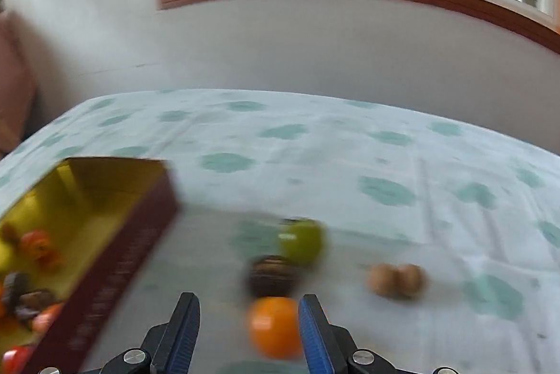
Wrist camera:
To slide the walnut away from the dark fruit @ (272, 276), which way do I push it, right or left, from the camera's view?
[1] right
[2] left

[1]

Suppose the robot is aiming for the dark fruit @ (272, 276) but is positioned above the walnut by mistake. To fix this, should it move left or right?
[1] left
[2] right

[1]

